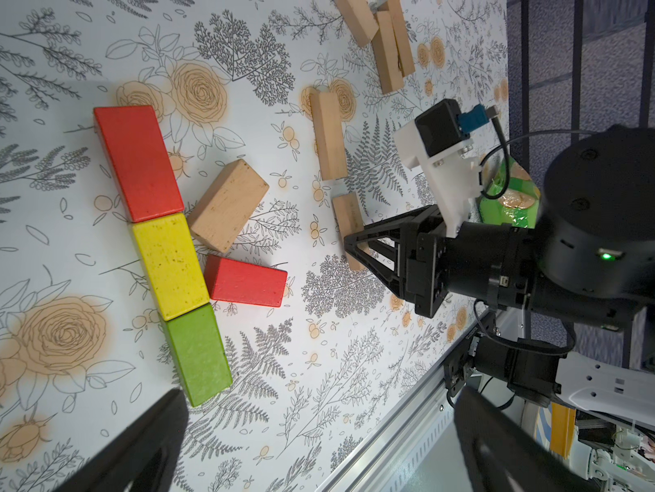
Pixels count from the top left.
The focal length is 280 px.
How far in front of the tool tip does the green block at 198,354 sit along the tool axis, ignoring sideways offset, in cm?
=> 7.2 cm from the fingertips.
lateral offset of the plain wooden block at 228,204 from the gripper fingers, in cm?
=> Probably 6.2 cm to the left.
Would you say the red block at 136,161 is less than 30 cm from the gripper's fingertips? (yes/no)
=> yes
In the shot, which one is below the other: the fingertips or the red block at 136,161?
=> In the shot, the fingertips are below the red block at 136,161.
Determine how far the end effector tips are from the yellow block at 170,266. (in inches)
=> It's 4.9 in.
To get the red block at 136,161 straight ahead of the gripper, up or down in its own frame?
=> To aim directly at the red block at 136,161, the end effector must shift, in its own frame, up.
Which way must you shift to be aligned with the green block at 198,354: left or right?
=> Left, I think.
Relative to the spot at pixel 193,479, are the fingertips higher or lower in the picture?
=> In the picture, the fingertips appear higher than the spot at pixel 193,479.
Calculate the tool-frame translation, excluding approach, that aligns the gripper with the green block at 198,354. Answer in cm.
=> Move 8.0 cm to the left and 5.7 cm down.
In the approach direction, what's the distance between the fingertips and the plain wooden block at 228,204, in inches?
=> It's 4.8 in.
